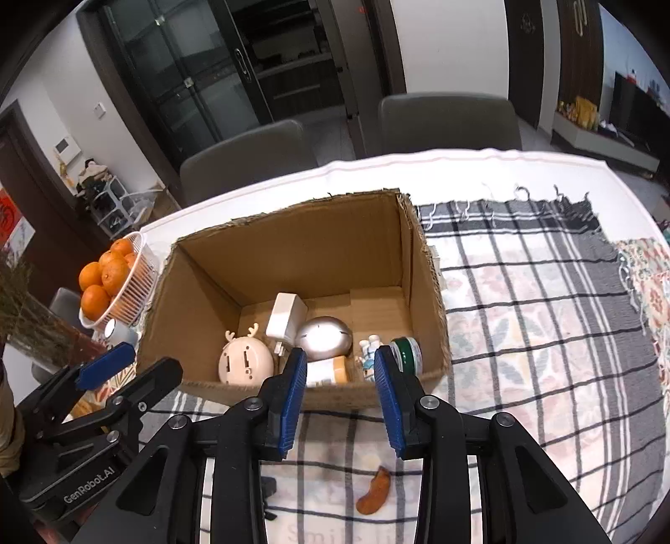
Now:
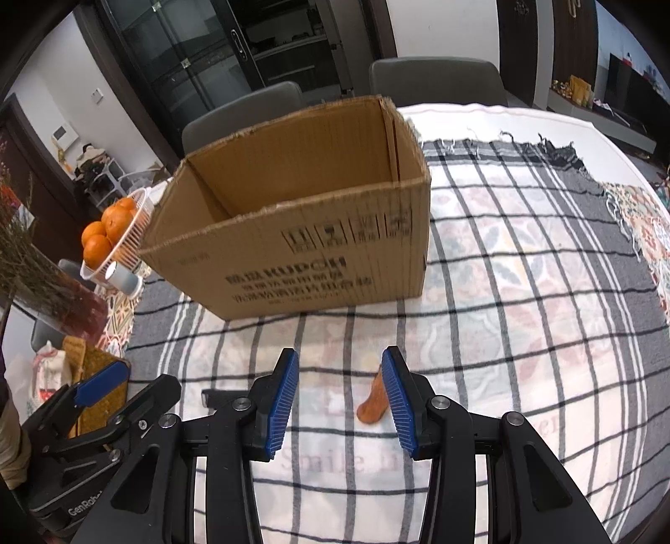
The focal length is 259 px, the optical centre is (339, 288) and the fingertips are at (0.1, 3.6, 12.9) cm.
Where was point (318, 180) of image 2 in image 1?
[325, 268]
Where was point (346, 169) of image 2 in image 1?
[354, 261]
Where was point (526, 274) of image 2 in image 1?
[530, 371]
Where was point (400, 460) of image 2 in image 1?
[392, 540]
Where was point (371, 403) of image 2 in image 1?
[370, 499]
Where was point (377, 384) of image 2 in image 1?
[377, 483]
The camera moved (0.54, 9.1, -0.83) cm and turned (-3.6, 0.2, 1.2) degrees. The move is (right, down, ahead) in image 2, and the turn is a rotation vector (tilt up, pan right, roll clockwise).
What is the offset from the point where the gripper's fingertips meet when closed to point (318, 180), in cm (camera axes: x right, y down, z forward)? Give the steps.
Same point in image 1: (325, 268)
Lens distortion: too large to triangulate
Estimated depth ~ 28.6 cm
Right of the camera ~ -2.4 cm
Down from the camera ~ -12.8 cm
Offset = (right, down, depth) - fingertips = (-2.4, -12.8, 28.6) - (0.1, 3.6, 12.9) = (-2.5, -16.4, 15.7) cm
Between the fingers? no
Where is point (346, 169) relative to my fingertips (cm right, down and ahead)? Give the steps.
Same point in image 1: (354, 261)
Lens distortion: too large to triangulate
Estimated depth ~ 27.4 cm
Right of the camera ~ 0.9 cm
Down from the camera ~ -13.6 cm
Offset = (right, down, depth) - fingertips = (0.9, -13.6, 27.4) - (0.1, 3.6, 12.9) = (0.8, -17.2, 14.5) cm
Between the fingers? no
